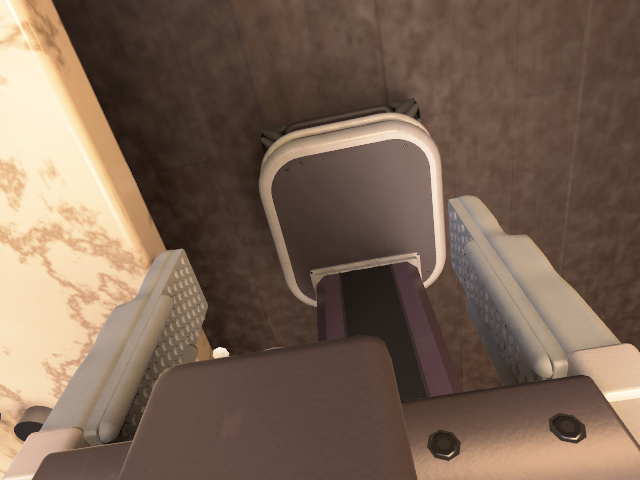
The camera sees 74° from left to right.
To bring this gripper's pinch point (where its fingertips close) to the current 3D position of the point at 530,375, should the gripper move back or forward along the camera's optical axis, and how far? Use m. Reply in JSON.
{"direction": "back", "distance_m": 0.063}

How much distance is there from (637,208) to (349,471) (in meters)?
1.528

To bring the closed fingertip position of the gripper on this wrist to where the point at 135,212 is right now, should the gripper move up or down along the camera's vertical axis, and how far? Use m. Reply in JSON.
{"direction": "up", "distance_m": 0.033}

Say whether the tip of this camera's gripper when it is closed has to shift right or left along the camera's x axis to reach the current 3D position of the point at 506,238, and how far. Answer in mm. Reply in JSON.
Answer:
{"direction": "right", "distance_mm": 52}

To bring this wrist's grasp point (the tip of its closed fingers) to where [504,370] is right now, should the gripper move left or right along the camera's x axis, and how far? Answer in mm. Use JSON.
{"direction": "right", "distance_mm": 48}

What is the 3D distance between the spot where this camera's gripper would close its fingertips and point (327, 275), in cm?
86.6

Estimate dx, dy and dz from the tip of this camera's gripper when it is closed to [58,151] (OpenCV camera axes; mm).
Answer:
(-223, -81, 206)

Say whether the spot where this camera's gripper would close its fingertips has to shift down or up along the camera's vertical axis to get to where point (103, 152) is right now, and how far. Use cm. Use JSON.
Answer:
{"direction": "up", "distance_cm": 8.5}

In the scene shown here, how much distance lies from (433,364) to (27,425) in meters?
0.594

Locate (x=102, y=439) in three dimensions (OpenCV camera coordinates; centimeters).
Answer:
(-4.7, 4.3, 9.2)

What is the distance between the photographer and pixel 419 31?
39.11 inches

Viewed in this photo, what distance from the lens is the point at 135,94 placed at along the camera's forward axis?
1.051 m

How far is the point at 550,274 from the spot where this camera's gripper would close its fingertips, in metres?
0.078

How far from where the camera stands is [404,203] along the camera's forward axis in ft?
3.111

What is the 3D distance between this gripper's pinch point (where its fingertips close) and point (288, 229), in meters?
0.822

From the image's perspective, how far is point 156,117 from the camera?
108.1 cm

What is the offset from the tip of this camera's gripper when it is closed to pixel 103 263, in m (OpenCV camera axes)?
(-0.215, 0.018, 0.266)

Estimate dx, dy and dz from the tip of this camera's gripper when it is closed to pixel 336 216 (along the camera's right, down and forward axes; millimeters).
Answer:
(37, -59, 803)

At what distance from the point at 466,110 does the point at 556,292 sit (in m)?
1.098

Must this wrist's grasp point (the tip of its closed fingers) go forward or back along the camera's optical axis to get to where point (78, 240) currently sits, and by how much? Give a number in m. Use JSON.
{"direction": "forward", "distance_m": 0.252}
